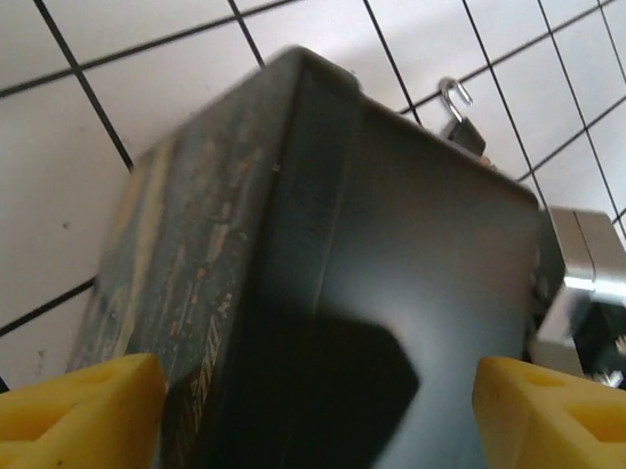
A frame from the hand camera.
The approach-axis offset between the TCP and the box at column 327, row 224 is 1 cm.
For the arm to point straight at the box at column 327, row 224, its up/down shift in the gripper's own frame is 3 cm up.
